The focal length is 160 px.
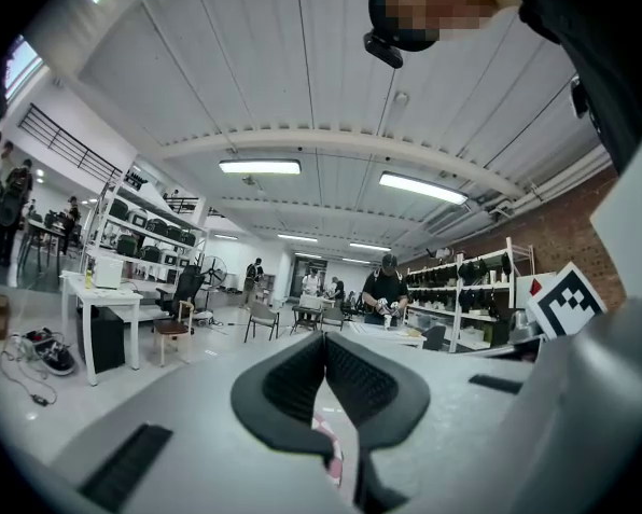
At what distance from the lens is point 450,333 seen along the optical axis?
7.210 feet

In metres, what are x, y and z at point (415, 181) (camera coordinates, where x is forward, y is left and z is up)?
(1.638, -1.103, 0.886)

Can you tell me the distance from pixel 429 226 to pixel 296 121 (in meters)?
3.223

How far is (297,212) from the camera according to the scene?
12.305 ft

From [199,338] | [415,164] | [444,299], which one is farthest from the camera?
[444,299]

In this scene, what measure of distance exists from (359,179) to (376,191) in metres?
0.430

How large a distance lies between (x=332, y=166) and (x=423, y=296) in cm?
325.8

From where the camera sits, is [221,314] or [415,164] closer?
[415,164]

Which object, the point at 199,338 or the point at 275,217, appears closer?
the point at 199,338

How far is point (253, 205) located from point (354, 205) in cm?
233.8

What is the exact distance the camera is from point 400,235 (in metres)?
4.213

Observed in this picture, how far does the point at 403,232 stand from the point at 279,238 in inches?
139.56

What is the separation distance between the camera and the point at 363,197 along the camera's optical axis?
2919 millimetres

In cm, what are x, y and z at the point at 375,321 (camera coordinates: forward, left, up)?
(198.5, -70.9, -85.1)

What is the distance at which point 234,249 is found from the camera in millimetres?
4759

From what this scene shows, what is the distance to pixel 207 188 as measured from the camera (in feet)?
10.119

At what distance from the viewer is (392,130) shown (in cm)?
142.8

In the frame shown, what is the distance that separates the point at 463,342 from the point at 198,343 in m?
4.032

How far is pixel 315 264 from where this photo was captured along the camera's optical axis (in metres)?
4.993

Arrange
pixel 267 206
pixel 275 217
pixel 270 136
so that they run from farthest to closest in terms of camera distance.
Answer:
pixel 275 217, pixel 267 206, pixel 270 136

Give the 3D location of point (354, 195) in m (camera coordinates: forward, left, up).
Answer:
(2.900, -0.635, 1.157)

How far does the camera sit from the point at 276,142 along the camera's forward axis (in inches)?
64.19

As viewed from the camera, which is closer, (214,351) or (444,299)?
(214,351)
